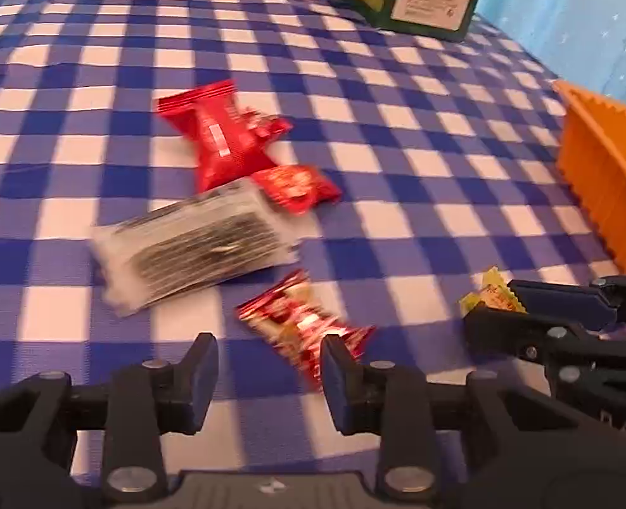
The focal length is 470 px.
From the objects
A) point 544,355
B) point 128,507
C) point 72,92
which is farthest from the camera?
point 72,92

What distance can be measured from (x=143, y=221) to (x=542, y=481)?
0.179 metres

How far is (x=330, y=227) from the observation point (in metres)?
0.248

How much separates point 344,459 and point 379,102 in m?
0.273

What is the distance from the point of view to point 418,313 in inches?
8.85

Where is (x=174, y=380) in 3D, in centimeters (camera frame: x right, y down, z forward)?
(-3.0, 2.8, 9.8)

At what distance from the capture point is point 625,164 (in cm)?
26.9

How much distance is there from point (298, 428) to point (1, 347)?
12.2 centimetres

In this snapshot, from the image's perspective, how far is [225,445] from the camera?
160 millimetres

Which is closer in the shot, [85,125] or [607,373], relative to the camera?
[607,373]

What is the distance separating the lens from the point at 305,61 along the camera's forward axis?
366mm

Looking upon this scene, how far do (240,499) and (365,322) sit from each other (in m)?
0.160

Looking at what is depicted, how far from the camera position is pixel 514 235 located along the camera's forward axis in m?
0.287

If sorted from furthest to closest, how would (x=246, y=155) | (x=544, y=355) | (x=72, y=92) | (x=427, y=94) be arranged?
1. (x=427, y=94)
2. (x=72, y=92)
3. (x=246, y=155)
4. (x=544, y=355)

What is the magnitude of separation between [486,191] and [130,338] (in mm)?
248

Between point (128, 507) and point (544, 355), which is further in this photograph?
point (544, 355)

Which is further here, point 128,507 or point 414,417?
point 414,417

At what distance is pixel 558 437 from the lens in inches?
2.67

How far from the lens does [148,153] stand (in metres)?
0.250

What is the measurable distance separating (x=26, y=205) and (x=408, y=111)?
0.281 m

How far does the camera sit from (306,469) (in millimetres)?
162

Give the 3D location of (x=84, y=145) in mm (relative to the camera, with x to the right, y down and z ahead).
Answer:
(-129, -61, 241)

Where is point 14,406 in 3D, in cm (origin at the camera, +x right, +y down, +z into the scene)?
(-5.6, 3.0, 7.4)
